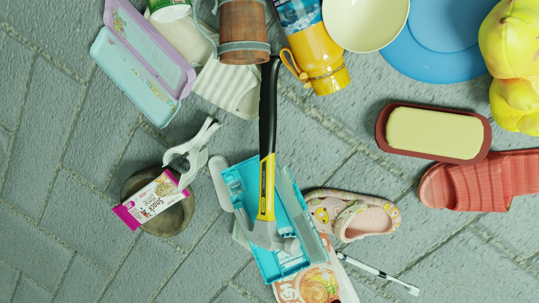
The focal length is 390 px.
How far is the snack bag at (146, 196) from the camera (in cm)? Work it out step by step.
Edges: (123, 221), (178, 181)
Physical size across the view ≈ 14.0 cm
Size in pixels = √((178 − 123)² + (221 − 181)²) = 68 px
Depth = focal length × physical size / size in pixels = 390 × 14.0 / 68 = 80.3 cm
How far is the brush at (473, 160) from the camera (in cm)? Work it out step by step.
Edges: (375, 125), (491, 142)
Physical size across the view ≈ 18.5 cm
Size in pixels = √((491 − 375)² + (142 − 125)²) = 117 px
Depth = focal length × physical size / size in pixels = 390 × 18.5 / 117 = 61.7 cm
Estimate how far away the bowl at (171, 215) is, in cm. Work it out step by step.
Edges: (120, 201), (195, 201)
Physical size across the view ≈ 16.3 cm
Size in pixels = 195 − 120 = 75 px
Depth = focal length × physical size / size in pixels = 390 × 16.3 / 75 = 84.8 cm
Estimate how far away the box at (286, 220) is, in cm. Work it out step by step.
Edges: (248, 158), (298, 272)
Physical size across the view ≈ 22.5 cm
Size in pixels = √((298 − 248)² + (272 − 158)²) = 124 px
Depth = focal length × physical size / size in pixels = 390 × 22.5 / 124 = 70.8 cm
